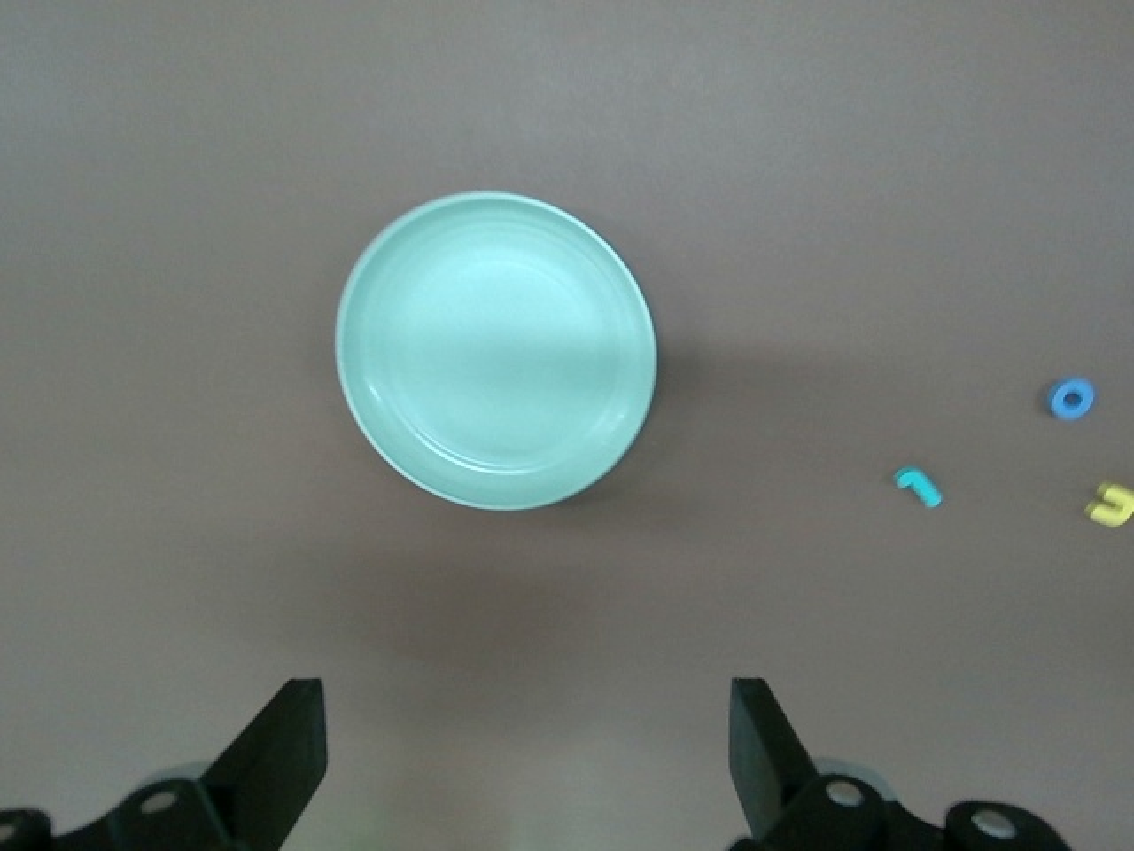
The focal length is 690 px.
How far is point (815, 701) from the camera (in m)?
0.513
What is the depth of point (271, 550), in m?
0.502
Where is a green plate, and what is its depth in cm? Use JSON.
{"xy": [498, 350], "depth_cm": 44.1}
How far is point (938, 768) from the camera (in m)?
0.525
